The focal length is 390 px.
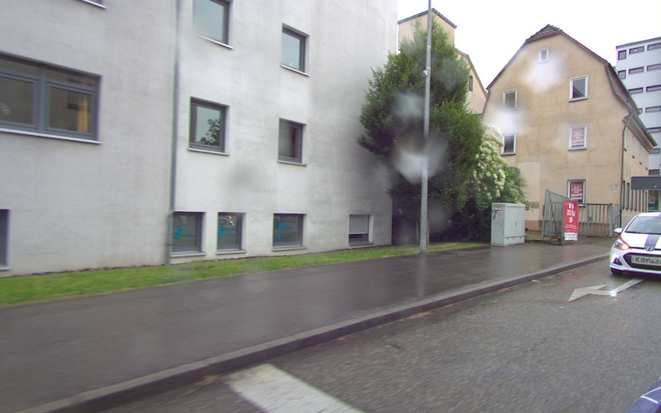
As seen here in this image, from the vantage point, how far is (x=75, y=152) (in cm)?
849

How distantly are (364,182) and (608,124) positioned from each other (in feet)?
50.3

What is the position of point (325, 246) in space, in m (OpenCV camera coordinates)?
(-0.16, 1.36, 13.77)

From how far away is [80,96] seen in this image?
29.2ft

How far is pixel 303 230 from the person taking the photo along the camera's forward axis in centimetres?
1323

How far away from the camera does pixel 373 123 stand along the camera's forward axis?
43.9ft

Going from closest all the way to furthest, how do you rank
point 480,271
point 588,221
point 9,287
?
point 9,287 → point 480,271 → point 588,221

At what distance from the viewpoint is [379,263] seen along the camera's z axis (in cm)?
890

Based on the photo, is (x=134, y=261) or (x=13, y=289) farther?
(x=134, y=261)

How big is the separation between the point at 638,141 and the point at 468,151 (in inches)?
730

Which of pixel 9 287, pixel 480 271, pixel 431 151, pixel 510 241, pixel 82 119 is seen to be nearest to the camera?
pixel 9 287

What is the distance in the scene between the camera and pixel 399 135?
14.2 meters

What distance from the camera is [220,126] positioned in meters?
11.0

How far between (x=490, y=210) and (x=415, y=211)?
384 cm

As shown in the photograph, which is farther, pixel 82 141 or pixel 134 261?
pixel 134 261

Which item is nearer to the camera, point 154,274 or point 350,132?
point 154,274

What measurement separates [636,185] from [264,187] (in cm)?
2133

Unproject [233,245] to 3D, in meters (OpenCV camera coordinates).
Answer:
(-2.83, 1.10, 11.42)

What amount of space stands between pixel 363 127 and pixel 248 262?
7.75m

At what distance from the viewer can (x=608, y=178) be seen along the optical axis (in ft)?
68.0

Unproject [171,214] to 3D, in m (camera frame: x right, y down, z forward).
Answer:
(-3.94, 0.19, 9.81)

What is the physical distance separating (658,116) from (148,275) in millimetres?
65155

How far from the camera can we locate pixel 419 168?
1300cm
